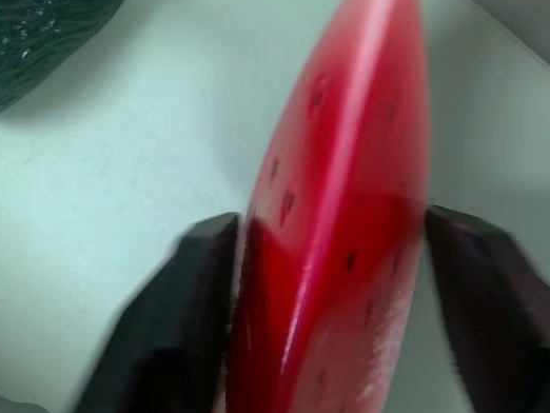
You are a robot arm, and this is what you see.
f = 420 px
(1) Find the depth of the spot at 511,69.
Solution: Depth: 10.6 cm.
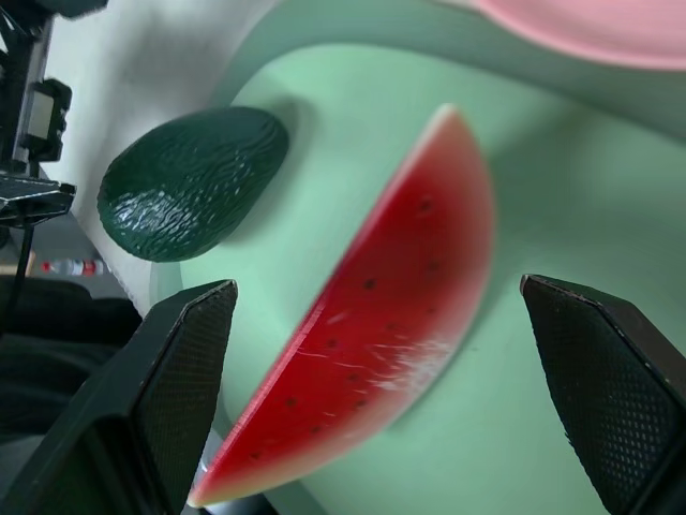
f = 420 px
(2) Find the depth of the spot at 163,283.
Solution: Depth: 24.3 cm.
